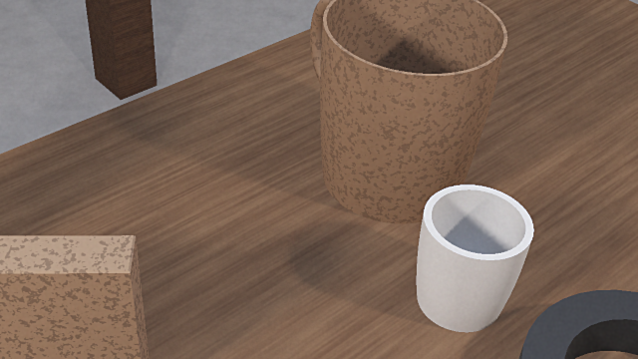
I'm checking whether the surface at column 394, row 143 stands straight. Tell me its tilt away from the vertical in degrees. 3°
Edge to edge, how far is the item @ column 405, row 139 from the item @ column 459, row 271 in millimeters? 28 millimetres
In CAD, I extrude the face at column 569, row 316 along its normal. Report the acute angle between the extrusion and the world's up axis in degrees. 0°
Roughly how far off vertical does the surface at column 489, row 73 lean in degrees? 1°
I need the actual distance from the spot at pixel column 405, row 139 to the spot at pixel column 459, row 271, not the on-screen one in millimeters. 80 millimetres
